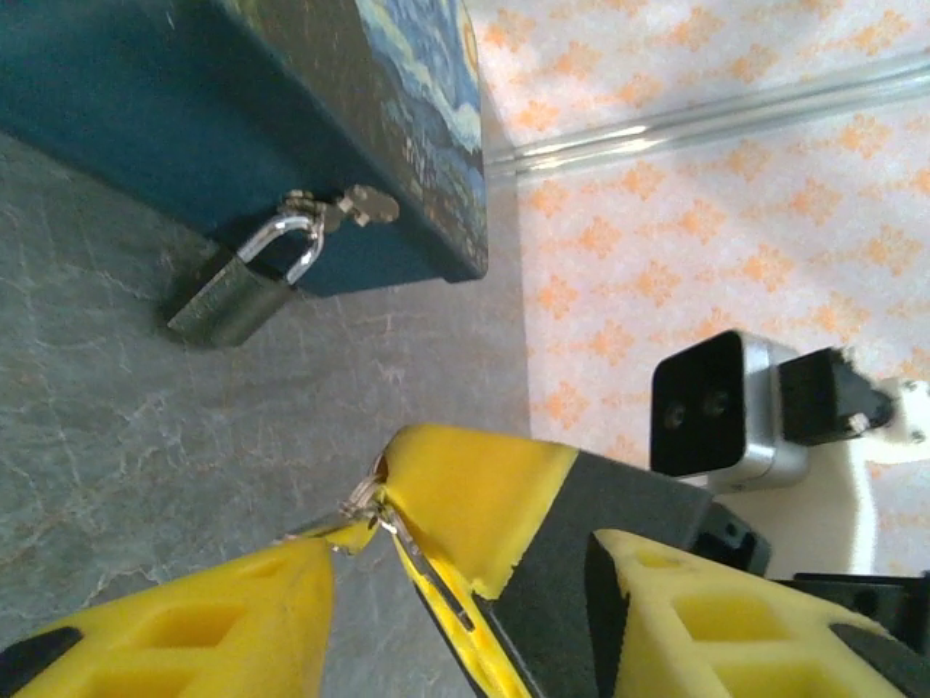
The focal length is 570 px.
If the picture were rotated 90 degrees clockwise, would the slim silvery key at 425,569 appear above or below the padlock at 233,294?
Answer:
below
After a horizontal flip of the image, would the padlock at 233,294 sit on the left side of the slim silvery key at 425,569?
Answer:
no
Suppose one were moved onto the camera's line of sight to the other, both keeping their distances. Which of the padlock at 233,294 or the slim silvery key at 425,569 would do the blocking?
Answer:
the slim silvery key
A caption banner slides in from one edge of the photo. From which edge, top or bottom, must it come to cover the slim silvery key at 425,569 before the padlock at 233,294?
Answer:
bottom
